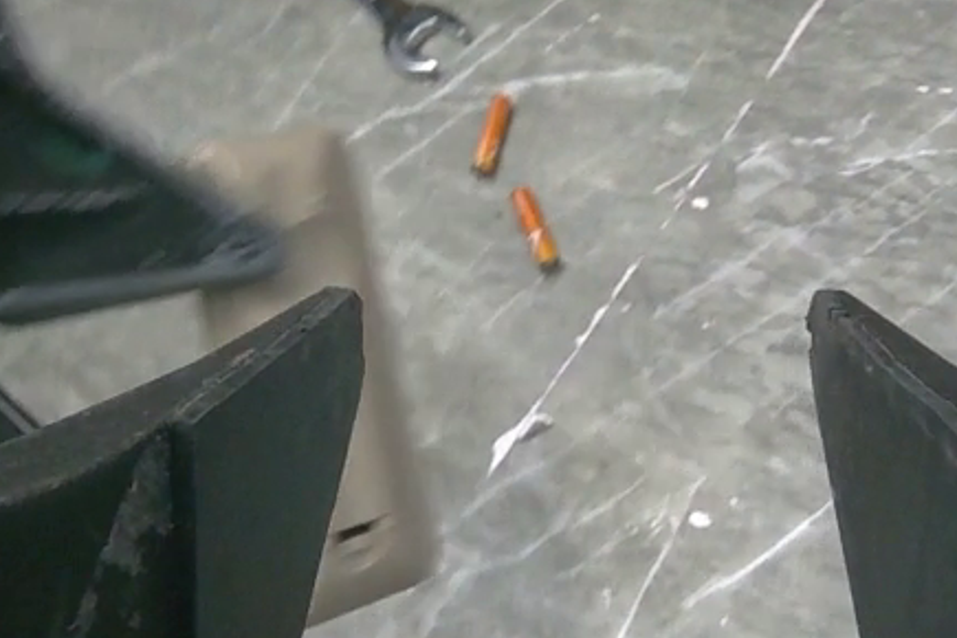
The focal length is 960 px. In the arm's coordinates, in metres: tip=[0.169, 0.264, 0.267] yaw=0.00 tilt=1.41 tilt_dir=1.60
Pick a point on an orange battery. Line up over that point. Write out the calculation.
Orange battery: pixel (526, 203)
Going straight down, the gripper lands at: (720, 573)
Error right in the picture: about -0.082 m
Error up in the picture: about 0.166 m
Picture right, in the arm's axes = (cos(yaw), sin(yaw)) = (cos(0.00), sin(0.00)) = (1.000, 0.000)
Picture up, in the arm's axes = (-sin(yaw), cos(yaw)) = (0.000, 1.000)
Move = error right * picture right + error up * picture up = -0.082 * (1.000, 0.000) + 0.166 * (0.000, 1.000) = (-0.082, 0.166) m
Goal = tip + move = (0.169, 0.264) + (-0.082, 0.166) = (0.087, 0.430) m
Distance to move = sqrt((-0.082)^2 + 0.166^2) = 0.185 m
Lined up before the move (within 0.02 m)? 0.185 >= 0.02, so no
